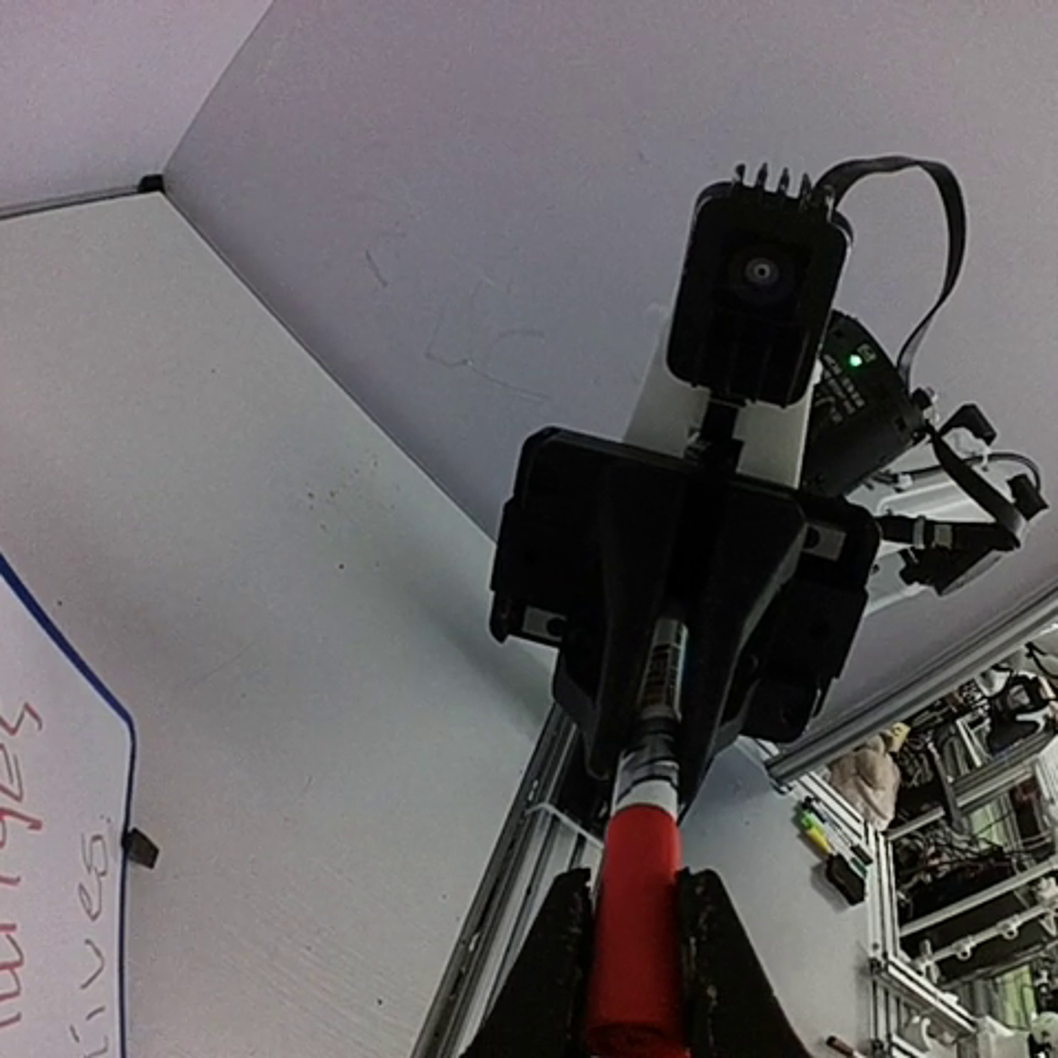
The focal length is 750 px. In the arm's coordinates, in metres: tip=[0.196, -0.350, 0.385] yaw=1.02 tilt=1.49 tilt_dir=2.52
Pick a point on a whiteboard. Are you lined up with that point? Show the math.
Whiteboard: at (47, 743)
Where the gripper would land if lowered straight down: (644, 895)
Gap right in the image ≈ -0.099 m
Gap up in the image ≈ 0.094 m
Image right, in the arm's axes = (cos(yaw), sin(yaw)) = (cos(1.02), sin(1.02)) = (0.523, 0.852)
Image up, in the arm's axes = (-sin(yaw), cos(yaw)) = (-0.852, 0.523)
Move = gap right · image right + gap up · image up = -0.099 · (0.523, 0.852) + 0.094 · (-0.852, 0.523) = (-0.132, -0.035) m
New position = tip + move = (0.196, -0.350) + (-0.132, -0.035) = (0.064, -0.385) m
Distance to move = √((-0.132)² + (-0.035)²) = 0.137 m
Lined up (within 0.02 m)? 0.137 ≥ 0.02, so no
